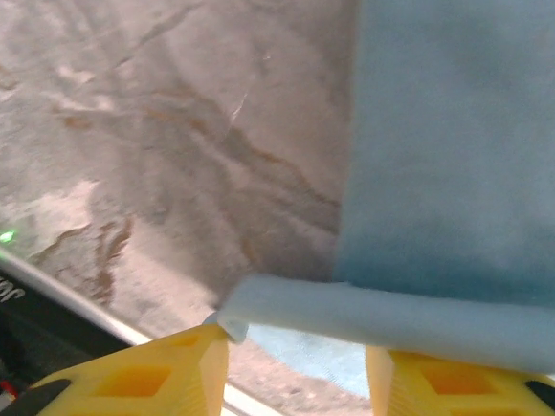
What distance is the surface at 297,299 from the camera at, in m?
0.084 m
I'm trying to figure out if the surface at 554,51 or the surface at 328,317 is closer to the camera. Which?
The surface at 554,51
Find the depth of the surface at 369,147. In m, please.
0.068 m
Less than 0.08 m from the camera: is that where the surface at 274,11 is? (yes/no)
Yes
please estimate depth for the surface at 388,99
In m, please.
0.062 m
